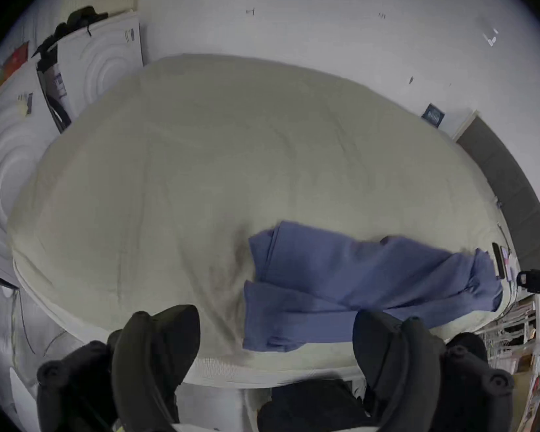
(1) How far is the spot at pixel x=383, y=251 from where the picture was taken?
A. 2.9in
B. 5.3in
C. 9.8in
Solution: C. 9.8in
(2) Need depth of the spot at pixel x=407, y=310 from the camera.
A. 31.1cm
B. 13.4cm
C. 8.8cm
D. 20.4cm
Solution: D. 20.4cm
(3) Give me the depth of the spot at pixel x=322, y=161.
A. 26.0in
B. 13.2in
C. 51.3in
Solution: B. 13.2in
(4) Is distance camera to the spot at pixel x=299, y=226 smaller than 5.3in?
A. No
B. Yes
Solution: A. No
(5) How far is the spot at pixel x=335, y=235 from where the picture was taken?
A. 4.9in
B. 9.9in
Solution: B. 9.9in
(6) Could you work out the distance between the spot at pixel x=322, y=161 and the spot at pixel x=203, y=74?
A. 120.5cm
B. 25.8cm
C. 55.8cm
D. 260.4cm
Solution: C. 55.8cm
